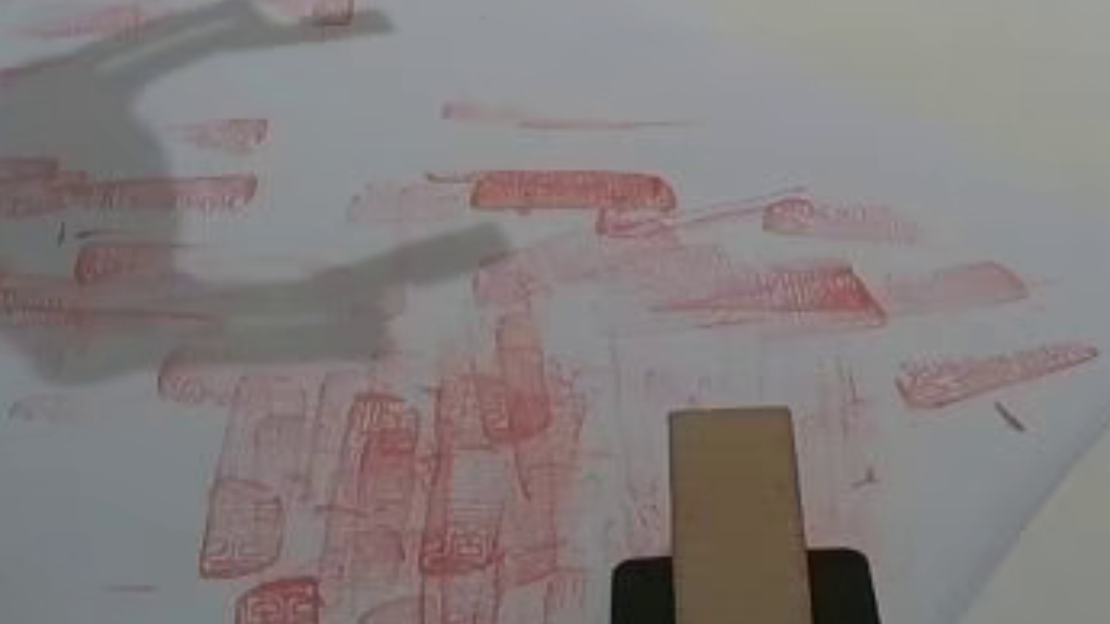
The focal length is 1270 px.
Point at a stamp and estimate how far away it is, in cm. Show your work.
Position in the image: (741, 567)
Edges: (674, 610), (813, 605)
Size in the image = √((813 - 674)² + (610 - 605)²) = 139 px
Actual size ≈ 1.7 cm
Depth = focal length · actual size / size in the image = 1270 · 1.7 / 139 = 15.5 cm
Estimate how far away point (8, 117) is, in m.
0.274
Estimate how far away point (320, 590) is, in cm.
19.7
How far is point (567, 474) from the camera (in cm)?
21.8
